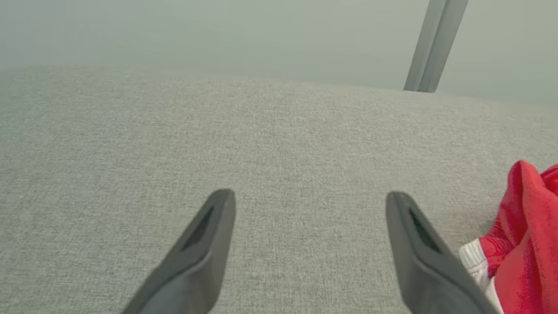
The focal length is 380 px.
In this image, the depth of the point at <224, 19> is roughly 0.706 m.
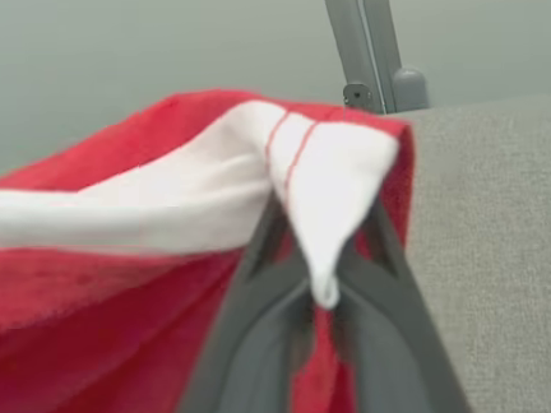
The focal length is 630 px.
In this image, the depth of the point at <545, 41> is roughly 0.703 m.
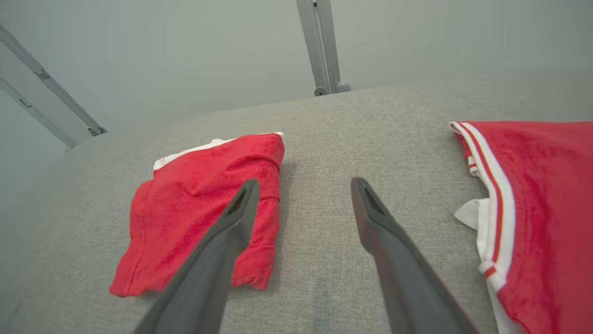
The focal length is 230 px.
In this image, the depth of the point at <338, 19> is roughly 0.544 m.
